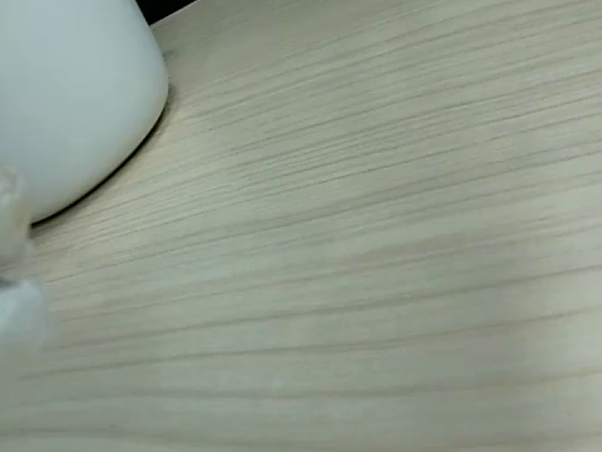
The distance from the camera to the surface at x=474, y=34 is 16.1cm.
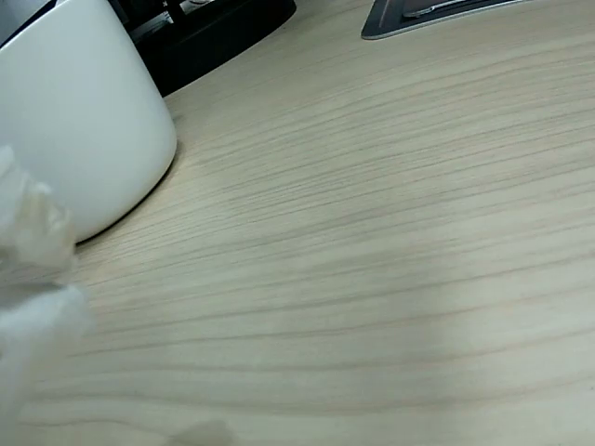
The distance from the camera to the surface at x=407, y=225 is 11.7cm.
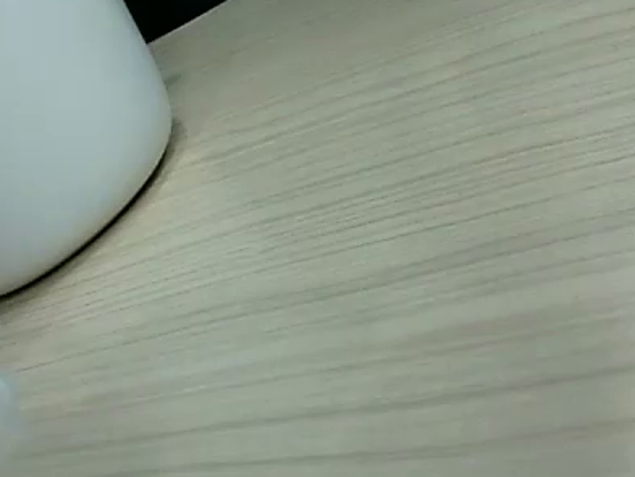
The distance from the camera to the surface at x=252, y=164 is 19.4cm.
